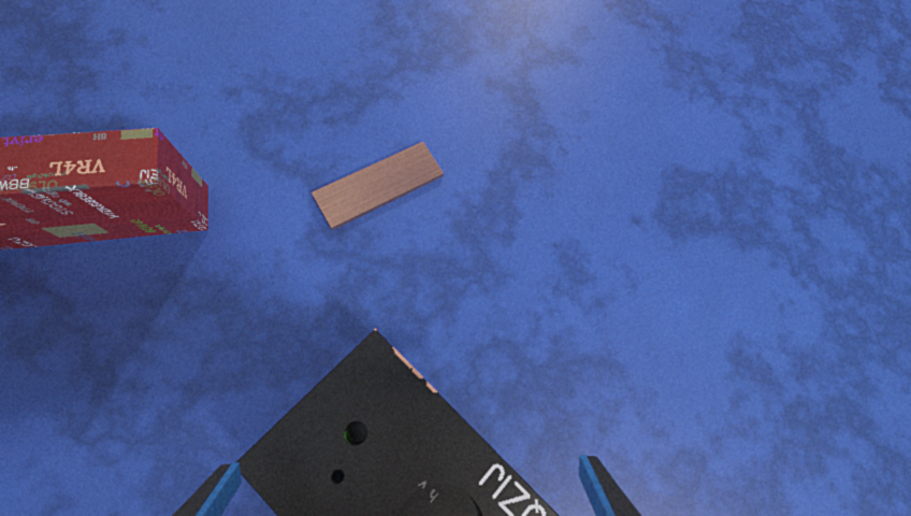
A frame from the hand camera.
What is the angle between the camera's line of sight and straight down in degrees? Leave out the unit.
19
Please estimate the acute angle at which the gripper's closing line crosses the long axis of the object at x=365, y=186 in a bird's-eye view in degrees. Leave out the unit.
30
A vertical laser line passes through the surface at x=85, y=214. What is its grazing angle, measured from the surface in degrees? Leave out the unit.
0
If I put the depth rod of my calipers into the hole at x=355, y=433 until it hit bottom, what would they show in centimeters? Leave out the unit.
1.6
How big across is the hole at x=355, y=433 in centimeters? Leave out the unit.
0.8
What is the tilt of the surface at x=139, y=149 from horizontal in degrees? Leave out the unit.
0
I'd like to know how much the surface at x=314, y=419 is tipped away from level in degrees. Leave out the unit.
0
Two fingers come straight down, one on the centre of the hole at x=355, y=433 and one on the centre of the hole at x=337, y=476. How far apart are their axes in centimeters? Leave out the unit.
1.5
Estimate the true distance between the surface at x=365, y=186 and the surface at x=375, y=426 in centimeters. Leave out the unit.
11.0
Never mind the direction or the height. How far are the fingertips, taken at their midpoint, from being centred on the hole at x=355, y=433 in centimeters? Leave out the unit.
2.0
